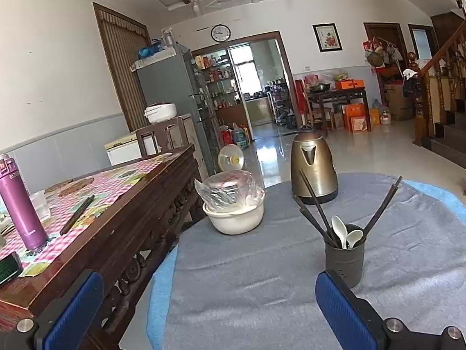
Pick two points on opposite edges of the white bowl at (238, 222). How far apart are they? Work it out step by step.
Real span ≈ 14.6 cm
Edge pixels: (210, 219), (262, 217)
Span in the image = √((262 − 210)² + (219 − 217)²) = 52 px
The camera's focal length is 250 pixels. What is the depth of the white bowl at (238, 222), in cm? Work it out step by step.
Depth = focal length × real span ÷ span in the image = 250 × 14.6 ÷ 52 = 70.2 cm
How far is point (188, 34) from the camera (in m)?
4.037
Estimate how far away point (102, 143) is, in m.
2.085
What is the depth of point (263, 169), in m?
3.053
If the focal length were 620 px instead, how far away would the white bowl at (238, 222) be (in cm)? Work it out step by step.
Depth = focal length × real span ÷ span in the image = 620 × 14.6 ÷ 52 = 174.1 cm
